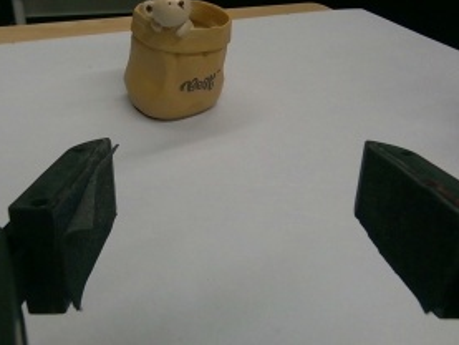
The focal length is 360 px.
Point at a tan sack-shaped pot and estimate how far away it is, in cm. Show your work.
Pixel: (178, 62)
Edge pixels: (132, 43), (223, 56)
Size in the image = √((223 - 132)² + (56 - 43)²) = 92 px
Actual size ≈ 7.3 cm
Depth = focal length · actual size / size in the image = 360 · 7.3 / 92 = 28.6 cm
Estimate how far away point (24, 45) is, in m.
0.375
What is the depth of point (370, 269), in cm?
20.8
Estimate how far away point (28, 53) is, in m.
0.361
